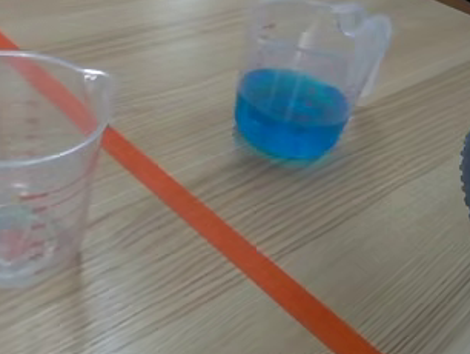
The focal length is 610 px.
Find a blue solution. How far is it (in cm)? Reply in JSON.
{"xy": [292, 116], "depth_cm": 38.8}
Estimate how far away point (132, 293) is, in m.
0.297
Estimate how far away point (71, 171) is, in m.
0.248
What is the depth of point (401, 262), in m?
0.344
